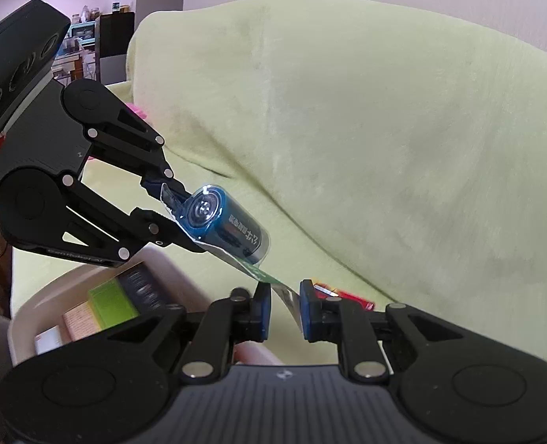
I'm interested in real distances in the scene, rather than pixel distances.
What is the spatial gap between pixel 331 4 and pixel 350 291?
47.6 centimetres

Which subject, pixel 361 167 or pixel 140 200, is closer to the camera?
pixel 361 167

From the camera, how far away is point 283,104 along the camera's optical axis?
49.5 centimetres

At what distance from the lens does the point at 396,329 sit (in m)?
0.078

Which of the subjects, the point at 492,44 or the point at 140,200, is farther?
the point at 140,200

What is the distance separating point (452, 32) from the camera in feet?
0.858

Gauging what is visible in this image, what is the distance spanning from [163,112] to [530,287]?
3.240 feet

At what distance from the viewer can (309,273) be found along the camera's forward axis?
0.495 m

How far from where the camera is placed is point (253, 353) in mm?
226

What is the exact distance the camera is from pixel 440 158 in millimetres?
309

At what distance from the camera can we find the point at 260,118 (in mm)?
563

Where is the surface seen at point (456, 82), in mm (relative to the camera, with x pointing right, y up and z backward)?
(215, 163, -272)

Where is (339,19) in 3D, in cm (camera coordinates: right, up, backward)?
(9.8, 30.8, -36.6)

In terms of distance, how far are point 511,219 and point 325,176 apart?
0.288 m

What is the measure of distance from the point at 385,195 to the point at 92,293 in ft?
1.270

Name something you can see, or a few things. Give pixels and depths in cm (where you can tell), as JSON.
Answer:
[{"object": "red battery pack", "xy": [344, 295]}, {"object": "clear blister pack", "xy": [227, 226]}, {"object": "pale pink bin", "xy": [50, 289], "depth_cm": 26.7}, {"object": "big yellow-green cushion", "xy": [369, 139], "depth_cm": 37.8}]

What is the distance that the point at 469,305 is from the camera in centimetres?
32.3

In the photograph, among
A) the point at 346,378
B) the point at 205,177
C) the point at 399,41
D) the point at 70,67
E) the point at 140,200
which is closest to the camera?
the point at 346,378
